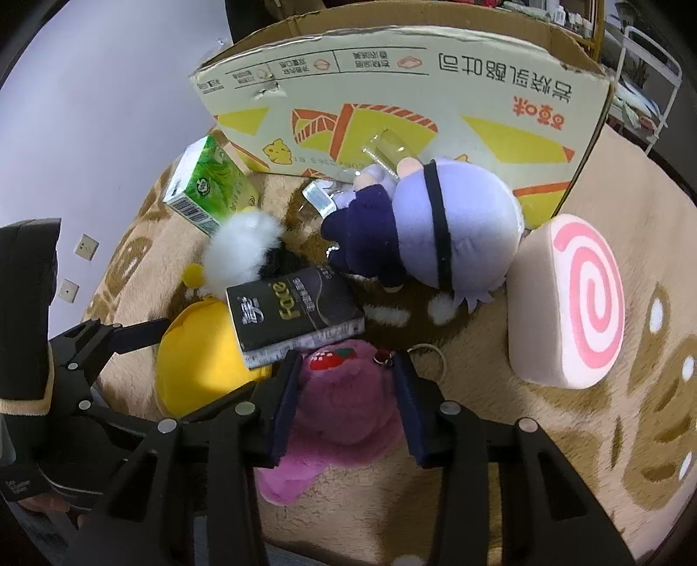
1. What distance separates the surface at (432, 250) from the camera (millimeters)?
Roughly 116 mm
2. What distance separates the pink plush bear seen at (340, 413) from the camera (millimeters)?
Roughly 100 mm
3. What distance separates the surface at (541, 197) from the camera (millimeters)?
Roughly 114 mm
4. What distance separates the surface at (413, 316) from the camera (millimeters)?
Roughly 151 mm
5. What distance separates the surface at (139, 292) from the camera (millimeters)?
Roughly 225 mm
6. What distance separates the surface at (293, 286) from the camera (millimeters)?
Roughly 136 mm
